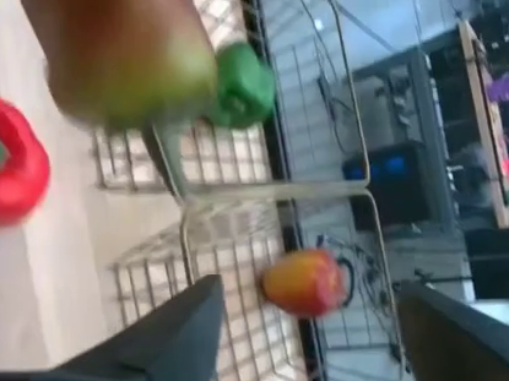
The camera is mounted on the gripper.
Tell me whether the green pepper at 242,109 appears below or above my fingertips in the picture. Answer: Above.
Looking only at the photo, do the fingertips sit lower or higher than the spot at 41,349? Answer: Higher.
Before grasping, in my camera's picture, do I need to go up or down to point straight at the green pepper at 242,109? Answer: Up.
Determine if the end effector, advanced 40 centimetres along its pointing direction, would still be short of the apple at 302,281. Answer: Nope.
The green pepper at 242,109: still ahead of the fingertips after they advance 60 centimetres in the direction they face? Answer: Nope.
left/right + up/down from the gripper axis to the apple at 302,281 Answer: Right by 1.6 centimetres, down by 14.8 centimetres.
